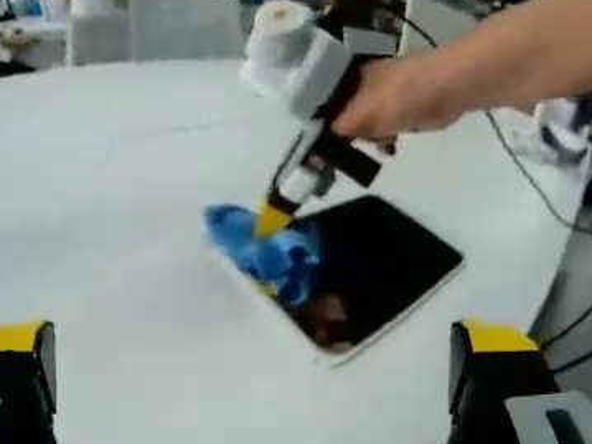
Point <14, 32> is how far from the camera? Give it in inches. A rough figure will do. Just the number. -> 66
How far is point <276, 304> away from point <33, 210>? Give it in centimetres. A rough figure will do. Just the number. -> 28
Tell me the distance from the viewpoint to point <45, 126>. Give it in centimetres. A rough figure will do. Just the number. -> 48
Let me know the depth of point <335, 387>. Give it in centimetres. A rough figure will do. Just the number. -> 23
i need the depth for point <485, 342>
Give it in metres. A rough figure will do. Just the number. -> 0.09
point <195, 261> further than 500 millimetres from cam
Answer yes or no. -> No
